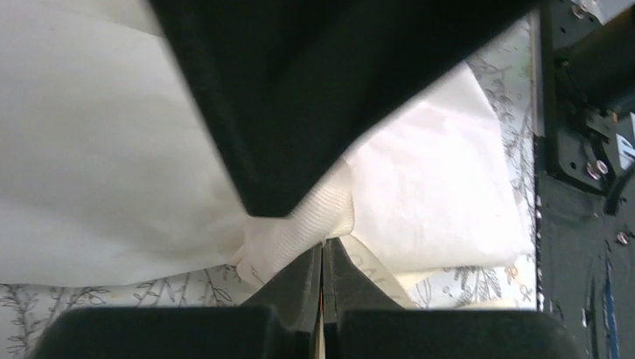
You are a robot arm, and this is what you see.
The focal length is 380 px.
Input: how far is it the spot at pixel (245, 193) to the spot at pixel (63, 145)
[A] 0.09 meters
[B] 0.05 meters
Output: A
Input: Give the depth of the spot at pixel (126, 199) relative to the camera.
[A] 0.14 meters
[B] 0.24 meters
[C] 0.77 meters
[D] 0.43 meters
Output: A
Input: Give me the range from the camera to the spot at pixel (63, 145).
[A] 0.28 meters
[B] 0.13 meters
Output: B
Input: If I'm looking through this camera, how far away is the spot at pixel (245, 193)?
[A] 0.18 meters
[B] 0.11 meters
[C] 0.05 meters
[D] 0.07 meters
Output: D
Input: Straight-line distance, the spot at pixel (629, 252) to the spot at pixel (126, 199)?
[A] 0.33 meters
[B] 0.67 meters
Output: A
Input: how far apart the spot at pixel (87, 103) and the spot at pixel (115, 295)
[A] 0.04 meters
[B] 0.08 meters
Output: B
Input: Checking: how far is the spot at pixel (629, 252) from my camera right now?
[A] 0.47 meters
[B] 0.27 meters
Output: B
